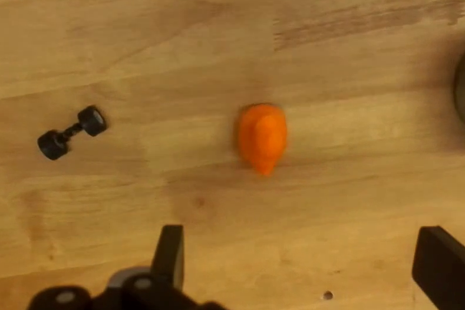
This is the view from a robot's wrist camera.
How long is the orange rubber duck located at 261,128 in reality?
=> around 5.1 cm
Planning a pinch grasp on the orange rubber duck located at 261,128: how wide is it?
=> 3.6 cm, roughly.
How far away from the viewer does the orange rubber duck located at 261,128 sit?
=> The orange rubber duck located at 261,128 sits about 30.0 cm away.
